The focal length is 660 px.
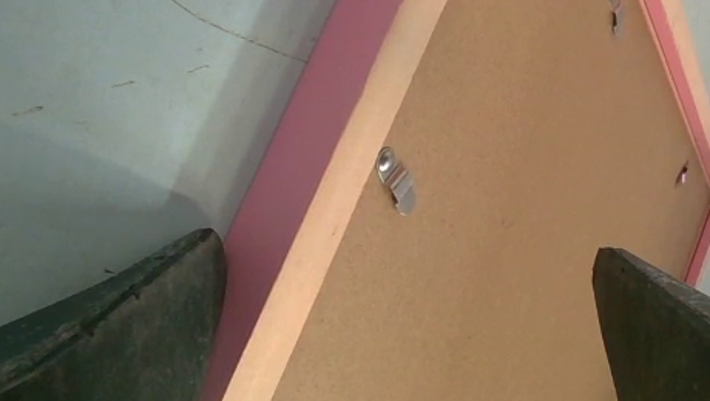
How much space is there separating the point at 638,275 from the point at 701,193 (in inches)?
16.08

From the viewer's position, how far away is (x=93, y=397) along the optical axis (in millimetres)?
97

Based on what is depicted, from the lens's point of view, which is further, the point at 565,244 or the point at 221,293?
the point at 565,244

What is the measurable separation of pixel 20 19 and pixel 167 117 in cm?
3.3

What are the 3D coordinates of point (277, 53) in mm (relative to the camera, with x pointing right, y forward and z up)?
(-18, 155, 34)

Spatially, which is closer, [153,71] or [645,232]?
[153,71]

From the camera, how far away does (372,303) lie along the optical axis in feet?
0.624

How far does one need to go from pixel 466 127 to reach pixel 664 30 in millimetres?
163

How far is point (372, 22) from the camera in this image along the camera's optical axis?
0.156 m

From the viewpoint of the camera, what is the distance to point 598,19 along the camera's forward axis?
263mm

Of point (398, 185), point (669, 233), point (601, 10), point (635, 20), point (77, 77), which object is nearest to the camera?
point (77, 77)

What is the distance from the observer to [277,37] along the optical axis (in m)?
0.154

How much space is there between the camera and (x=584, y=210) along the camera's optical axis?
30.1 cm

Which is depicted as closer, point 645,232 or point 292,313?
point 292,313

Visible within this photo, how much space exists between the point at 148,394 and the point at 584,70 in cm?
21.5

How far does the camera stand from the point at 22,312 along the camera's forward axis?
128 mm

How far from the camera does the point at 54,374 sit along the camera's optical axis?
8.6cm

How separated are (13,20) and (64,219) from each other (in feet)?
0.121

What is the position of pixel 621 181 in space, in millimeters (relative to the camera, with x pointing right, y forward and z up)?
(138, 332, 10)

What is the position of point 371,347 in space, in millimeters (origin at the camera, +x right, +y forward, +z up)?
(5, 195, -43)

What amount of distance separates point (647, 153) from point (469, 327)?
17.8 cm

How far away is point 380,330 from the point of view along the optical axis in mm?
197

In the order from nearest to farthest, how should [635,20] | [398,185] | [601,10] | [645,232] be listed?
[398,185] → [601,10] → [635,20] → [645,232]
